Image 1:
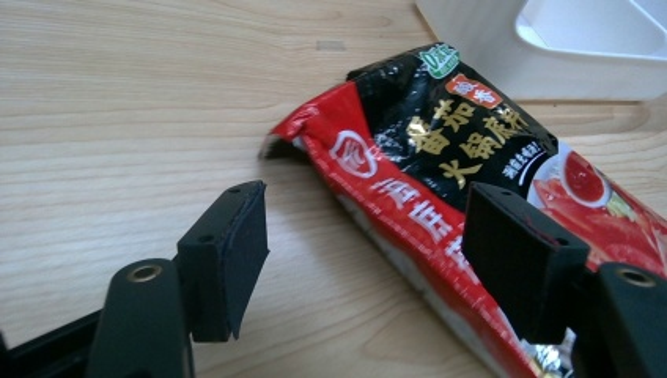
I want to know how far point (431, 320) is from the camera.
around 6 inches

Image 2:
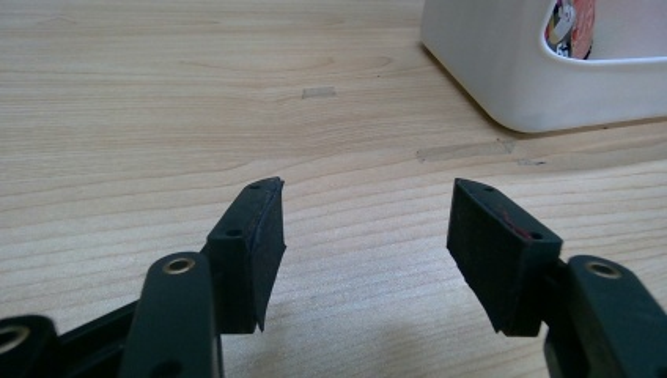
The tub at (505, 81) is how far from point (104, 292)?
around 8 inches

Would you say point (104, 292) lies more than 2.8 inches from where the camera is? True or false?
true

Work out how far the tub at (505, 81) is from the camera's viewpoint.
around 7 inches

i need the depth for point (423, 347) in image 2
around 4 inches

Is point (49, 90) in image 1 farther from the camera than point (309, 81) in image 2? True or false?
false

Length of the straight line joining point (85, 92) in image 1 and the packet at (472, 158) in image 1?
around 7 inches

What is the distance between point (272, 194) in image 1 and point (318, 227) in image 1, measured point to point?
around 1 inch

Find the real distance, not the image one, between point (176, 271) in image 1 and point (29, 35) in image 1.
around 7 inches

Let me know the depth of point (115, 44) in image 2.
around 8 inches

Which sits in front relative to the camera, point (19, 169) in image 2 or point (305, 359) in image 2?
point (305, 359) in image 2

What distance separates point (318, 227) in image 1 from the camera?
around 6 inches

